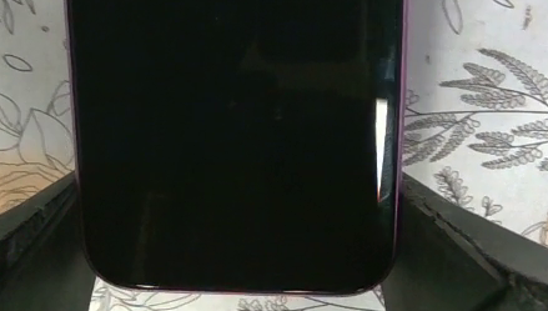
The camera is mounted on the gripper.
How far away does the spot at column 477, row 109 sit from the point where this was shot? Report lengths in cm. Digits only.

15.7

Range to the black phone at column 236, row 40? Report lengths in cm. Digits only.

10.1

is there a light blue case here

No.

